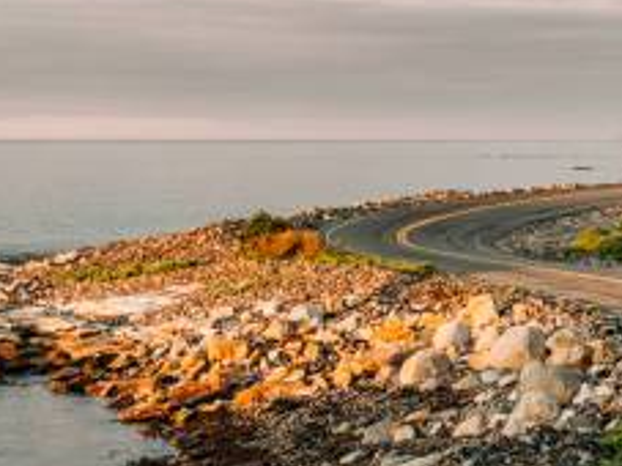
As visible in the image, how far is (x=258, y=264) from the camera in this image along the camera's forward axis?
4671 centimetres

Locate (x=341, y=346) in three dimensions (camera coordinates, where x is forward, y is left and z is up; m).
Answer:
(32.24, -0.74, -2.80)

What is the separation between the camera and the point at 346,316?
34.9m

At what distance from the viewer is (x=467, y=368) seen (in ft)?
89.6

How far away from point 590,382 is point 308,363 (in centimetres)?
973

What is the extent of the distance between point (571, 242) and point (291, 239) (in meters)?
12.2

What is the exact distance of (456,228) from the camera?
5725cm

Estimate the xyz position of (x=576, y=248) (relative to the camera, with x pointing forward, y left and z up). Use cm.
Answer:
(4993, -1026, -56)

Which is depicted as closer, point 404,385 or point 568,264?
point 404,385

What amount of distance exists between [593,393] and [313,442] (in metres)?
5.58

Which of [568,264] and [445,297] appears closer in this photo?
[445,297]

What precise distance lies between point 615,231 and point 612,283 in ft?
60.4

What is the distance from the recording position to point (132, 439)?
28.3 m

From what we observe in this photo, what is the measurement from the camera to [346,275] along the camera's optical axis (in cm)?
4025

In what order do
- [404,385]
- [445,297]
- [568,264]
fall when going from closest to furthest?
[404,385], [445,297], [568,264]

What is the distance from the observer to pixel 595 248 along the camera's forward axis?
49.4 meters

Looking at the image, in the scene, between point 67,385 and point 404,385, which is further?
point 67,385

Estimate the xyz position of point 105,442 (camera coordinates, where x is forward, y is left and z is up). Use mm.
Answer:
(28259, 4261, -4425)

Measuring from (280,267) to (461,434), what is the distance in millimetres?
23872

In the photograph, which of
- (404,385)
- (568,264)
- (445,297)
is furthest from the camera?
(568,264)

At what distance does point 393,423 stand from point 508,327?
6.37 m

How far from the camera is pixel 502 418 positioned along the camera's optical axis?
69.9 feet

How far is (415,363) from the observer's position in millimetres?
27453
